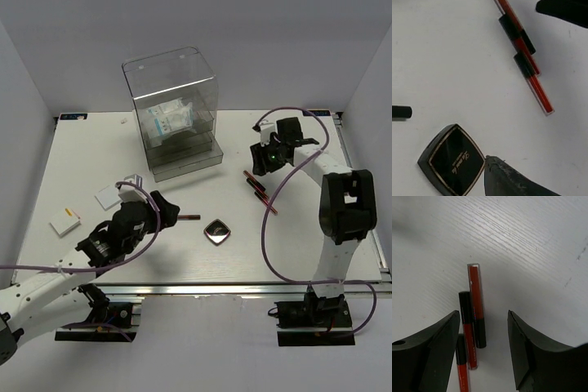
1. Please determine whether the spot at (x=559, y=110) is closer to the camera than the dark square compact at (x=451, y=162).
no
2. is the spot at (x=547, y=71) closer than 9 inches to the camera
no
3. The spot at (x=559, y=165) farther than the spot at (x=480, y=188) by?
About 4.7 inches.
